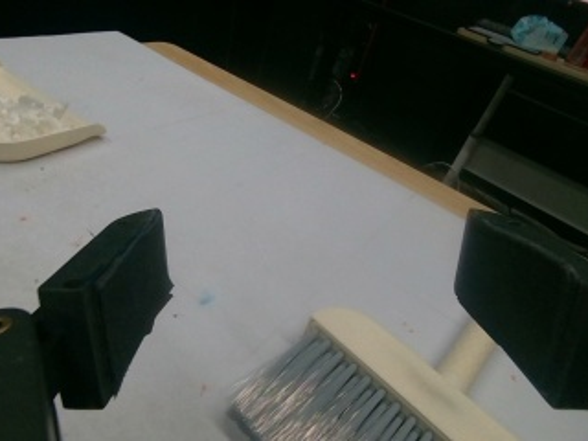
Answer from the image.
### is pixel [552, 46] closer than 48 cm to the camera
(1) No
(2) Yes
1

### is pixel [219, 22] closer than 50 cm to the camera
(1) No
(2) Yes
1

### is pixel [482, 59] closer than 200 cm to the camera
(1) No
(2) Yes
2

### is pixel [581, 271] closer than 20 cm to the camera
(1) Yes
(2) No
1

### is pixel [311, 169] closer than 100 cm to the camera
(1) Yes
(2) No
1

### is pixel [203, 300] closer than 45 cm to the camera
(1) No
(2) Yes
2

